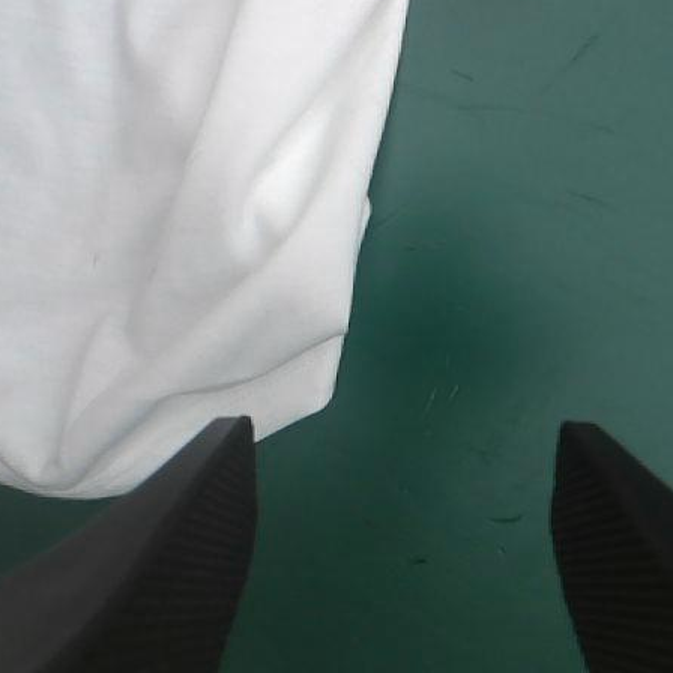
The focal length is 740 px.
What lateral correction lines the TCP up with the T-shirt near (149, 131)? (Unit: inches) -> left 3.0 in
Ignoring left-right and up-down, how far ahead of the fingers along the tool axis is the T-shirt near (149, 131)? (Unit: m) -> 0.124 m
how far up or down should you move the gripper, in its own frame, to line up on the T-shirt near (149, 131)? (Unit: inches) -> up 1.4 in
